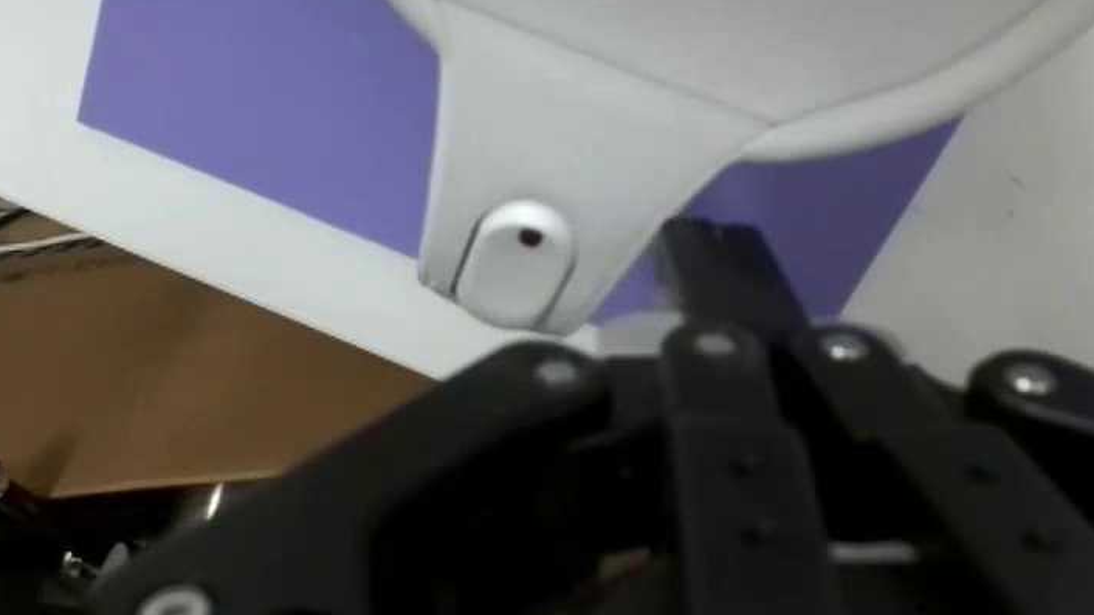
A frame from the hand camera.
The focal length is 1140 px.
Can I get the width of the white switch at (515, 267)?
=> around 1.7 centimeters
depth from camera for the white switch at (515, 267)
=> around 18.5 centimeters
